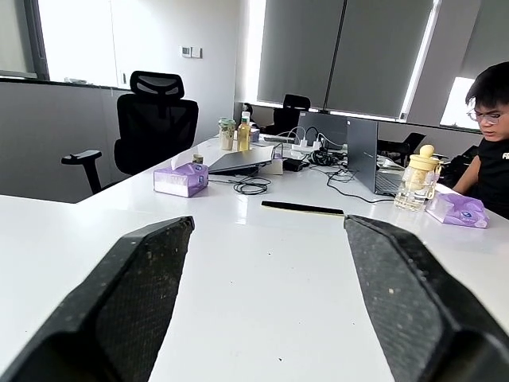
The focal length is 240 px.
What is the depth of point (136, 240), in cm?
6.9
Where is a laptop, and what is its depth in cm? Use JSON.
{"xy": [363, 130], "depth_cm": 85.5}
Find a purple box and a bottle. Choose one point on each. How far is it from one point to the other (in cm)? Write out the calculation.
Purple box: at (184, 181), depth ≈ 58.7 cm
Bottle: at (421, 174), depth ≈ 66.8 cm
Offset in the image plane ≈ 62.8 cm
Depth offset = 66.8 − 58.7 = 8.1 cm
Total distance = √(offset in the image plane² + depth offset²) = √(62.8² + 8.1²) = 63.3 cm
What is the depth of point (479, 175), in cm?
98.6
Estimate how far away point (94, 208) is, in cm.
48.8
